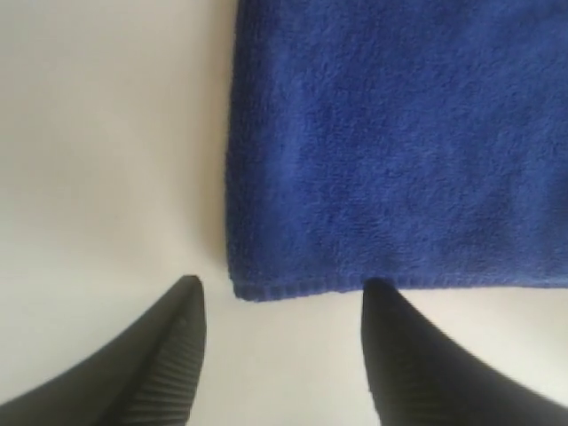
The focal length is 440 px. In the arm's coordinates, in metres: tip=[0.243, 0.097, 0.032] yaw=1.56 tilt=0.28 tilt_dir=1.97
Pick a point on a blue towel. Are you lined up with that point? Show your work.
Blue towel: at (397, 154)
Spot straight below the gripper: (259, 269)
Offset right in the picture ≈ 0.050 m
Offset up in the picture ≈ 0.039 m
Picture right, in the arm's axes = (cos(yaw), sin(yaw)) = (cos(1.56), sin(1.56)) = (0.011, 1.000)
Picture up, in the arm's axes = (-sin(yaw), cos(yaw)) = (-1.000, 0.011)
Move = offset right × picture right + offset up × picture up = 0.050 × (0.011, 1.000) + 0.039 × (-1.000, 0.011) = (-0.038, 0.050) m
New position = tip + move = (0.243, 0.097) + (-0.038, 0.050) = (0.205, 0.147) m
Distance to move = √((-0.038)² + 0.050²) = 0.063 m
Lined up (within 0.02 m)? 0.063 ≥ 0.02, so no
